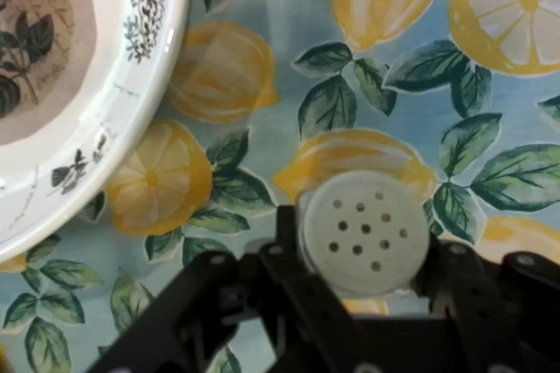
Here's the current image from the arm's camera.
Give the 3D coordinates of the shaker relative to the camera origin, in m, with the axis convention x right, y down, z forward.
(0.032, 0.019, 0.136)
